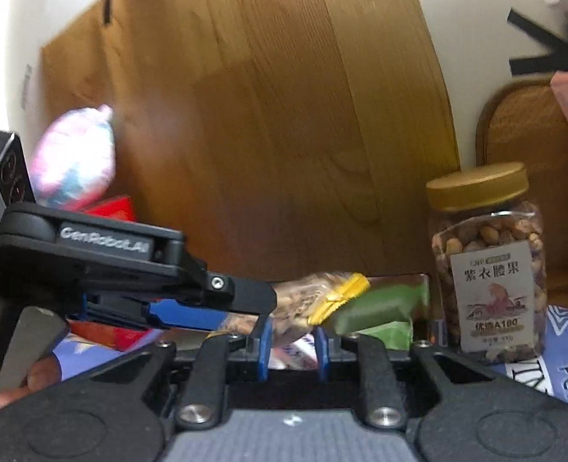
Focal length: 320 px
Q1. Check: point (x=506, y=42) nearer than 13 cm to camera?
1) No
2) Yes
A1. 1

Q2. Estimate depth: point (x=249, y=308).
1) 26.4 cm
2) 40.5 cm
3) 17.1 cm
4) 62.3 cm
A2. 3

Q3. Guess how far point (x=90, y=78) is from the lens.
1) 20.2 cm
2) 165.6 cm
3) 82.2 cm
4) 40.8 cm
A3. 4

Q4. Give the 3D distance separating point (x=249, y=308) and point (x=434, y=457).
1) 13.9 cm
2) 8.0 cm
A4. 1

